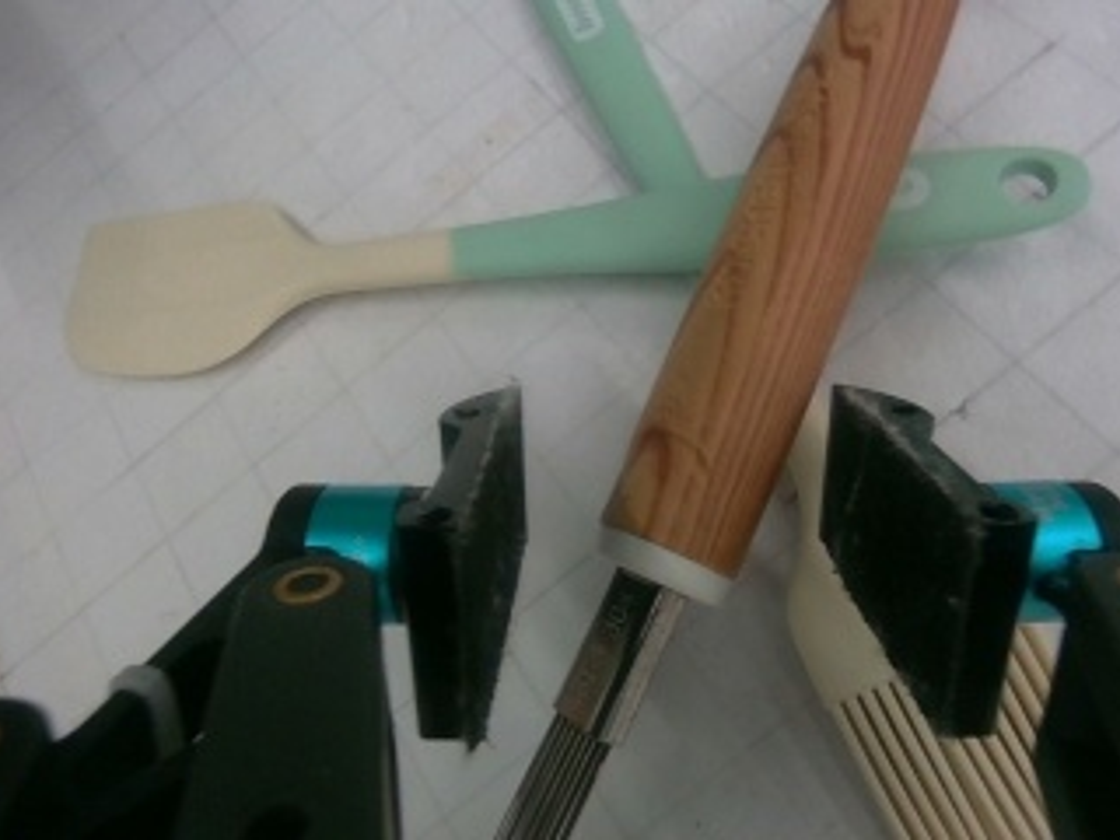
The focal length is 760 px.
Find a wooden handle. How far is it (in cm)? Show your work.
Location: (743, 362)
Endpoints: (722, 240), (848, 293)
Apparent span = sqrt((848 - 722)^2 + (293 - 240)^2) = 137 px
True span ≈ 1.8 cm
Depth = focal length * true span / apparent span = 760 * 1.8 / 137 = 10.0 cm
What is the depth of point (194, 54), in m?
0.197
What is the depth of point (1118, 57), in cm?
13.1
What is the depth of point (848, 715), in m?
0.108
